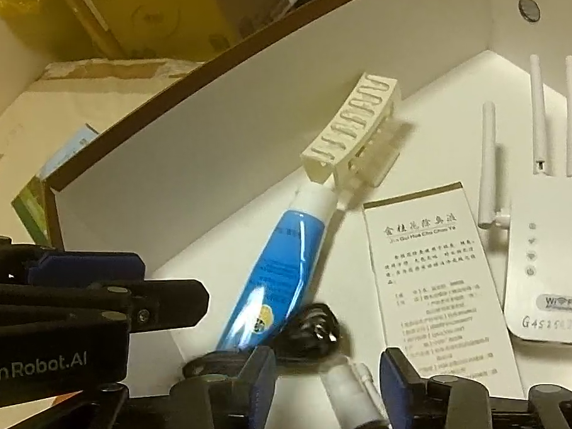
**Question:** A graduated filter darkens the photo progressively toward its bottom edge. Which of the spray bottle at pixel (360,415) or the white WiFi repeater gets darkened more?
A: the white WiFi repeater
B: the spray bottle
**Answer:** B

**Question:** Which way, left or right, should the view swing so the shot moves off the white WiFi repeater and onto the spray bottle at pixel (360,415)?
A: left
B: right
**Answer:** A

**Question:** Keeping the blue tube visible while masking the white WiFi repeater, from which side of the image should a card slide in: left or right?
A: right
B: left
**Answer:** A

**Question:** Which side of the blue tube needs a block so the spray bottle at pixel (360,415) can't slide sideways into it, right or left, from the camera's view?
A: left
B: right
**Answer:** B

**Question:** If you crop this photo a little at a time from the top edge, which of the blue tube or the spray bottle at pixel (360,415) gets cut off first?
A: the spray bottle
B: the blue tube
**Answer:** B

